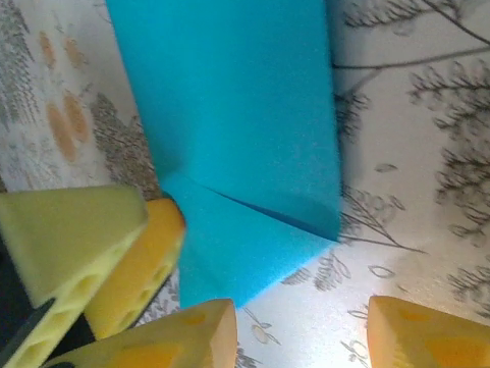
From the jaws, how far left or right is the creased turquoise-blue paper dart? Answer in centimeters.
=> 2.1 cm left
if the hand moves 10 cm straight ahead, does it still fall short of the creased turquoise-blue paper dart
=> Nope
